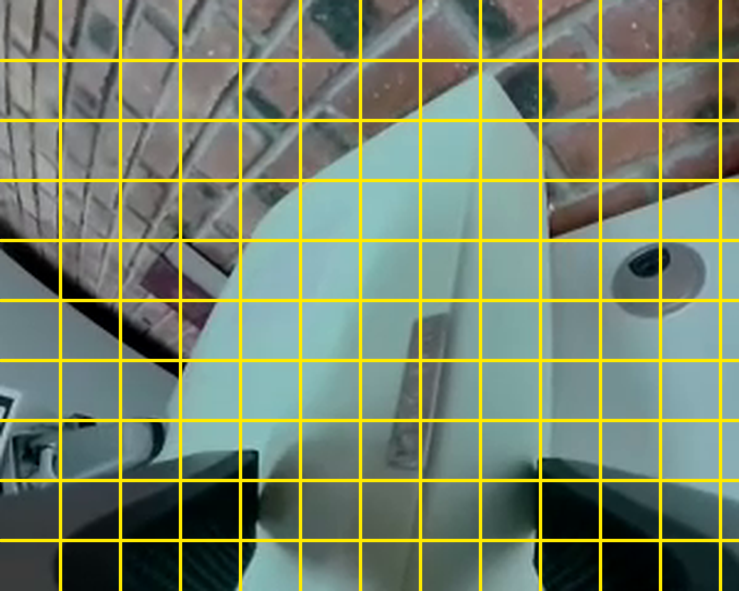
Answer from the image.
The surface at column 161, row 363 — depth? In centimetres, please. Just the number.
102.6
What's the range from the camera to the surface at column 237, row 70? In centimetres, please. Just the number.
26.5
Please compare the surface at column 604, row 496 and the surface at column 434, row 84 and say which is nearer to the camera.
surface at column 604, row 496
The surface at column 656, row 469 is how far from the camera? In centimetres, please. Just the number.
14.0
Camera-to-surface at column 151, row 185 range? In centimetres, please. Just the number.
42.8
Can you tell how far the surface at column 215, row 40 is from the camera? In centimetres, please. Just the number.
24.8
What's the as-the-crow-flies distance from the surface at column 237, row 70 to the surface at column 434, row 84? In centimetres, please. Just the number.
16.1
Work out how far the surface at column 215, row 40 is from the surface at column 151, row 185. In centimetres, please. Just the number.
24.6
